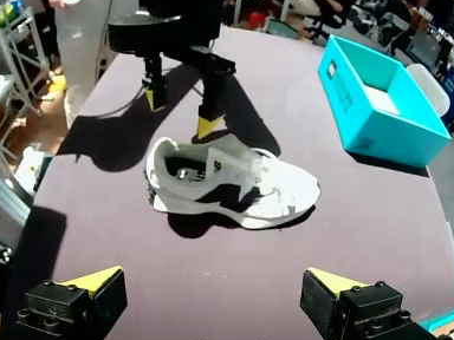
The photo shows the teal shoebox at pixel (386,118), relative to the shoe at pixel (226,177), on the right.
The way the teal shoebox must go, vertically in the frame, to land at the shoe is down.
